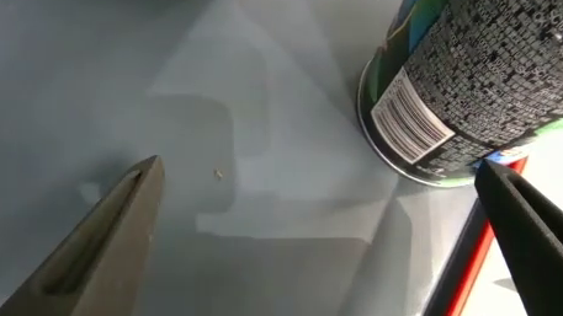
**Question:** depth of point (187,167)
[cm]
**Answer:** 15.6

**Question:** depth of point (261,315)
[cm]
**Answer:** 13.9

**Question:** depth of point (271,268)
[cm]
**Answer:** 14.5

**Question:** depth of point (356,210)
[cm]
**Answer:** 15.2

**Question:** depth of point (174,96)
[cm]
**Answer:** 16.5

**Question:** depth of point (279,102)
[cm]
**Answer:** 16.5

